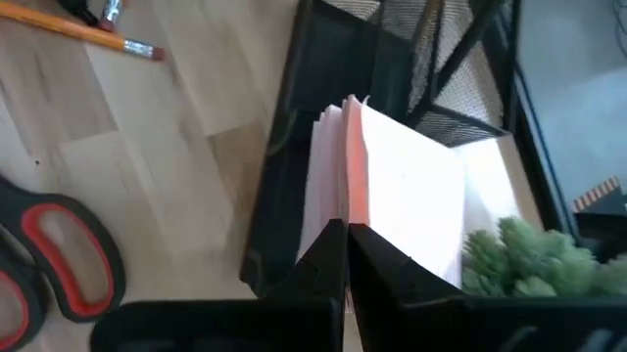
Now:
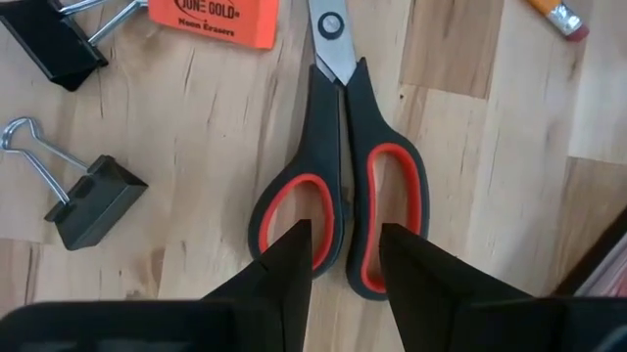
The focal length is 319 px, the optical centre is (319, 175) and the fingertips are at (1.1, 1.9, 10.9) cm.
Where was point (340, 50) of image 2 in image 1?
out of view
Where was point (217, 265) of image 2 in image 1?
out of view
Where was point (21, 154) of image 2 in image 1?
out of view
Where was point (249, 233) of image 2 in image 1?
out of view
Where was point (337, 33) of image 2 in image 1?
out of view
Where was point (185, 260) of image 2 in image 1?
out of view
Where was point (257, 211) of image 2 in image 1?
out of view
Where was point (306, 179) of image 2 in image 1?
out of view
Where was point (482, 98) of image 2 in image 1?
[112, 130]
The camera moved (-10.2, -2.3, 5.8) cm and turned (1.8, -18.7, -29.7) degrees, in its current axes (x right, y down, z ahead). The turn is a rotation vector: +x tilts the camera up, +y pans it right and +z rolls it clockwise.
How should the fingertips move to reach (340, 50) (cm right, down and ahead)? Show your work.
In image 1: out of view, so can't triangulate
Estimated depth ≈ 13.3 cm
Right of the camera = (x − centre x) × depth / focal length = (340 − 319) × 13.3 / 319 = 0.9 cm
Down from the camera = (y − centre y) × depth / focal length = (50 − 175) × 13.3 / 319 = -5.2 cm
From the fingertips = (right, down, depth) − fingertips = (0.9, -5.2, 13.3) − (1.1, 1.9, 10.9) = (-0.2, -7.1, 2.4) cm
Between the fingers? no
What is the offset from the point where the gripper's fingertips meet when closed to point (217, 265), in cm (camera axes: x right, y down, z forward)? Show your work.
In image 1: out of view, so can't triangulate
Estimated depth ≈ 13.4 cm
Right of the camera = (x − centre x) × depth / focal length = (217 − 319) × 13.4 / 319 = -4.3 cm
Down from the camera = (y − centre y) × depth / focal length = (265 − 175) × 13.4 / 319 = 3.8 cm
From the fingertips = (right, down, depth) − fingertips = (-4.3, 3.8, 13.4) − (1.1, 1.9, 10.9) = (-5.4, 1.9, 2.5) cm
Between the fingers? no
